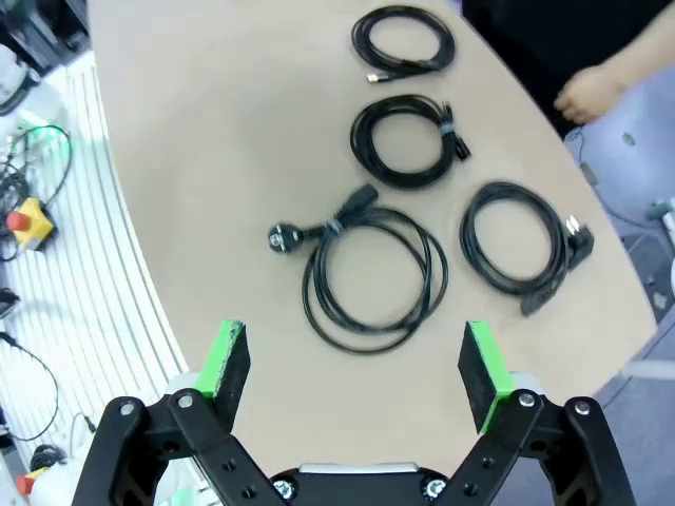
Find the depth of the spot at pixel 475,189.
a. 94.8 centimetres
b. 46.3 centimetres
b
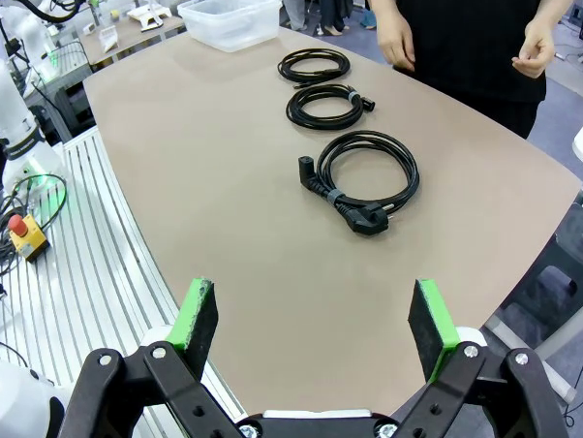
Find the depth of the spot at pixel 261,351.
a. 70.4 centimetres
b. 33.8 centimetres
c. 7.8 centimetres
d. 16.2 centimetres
b
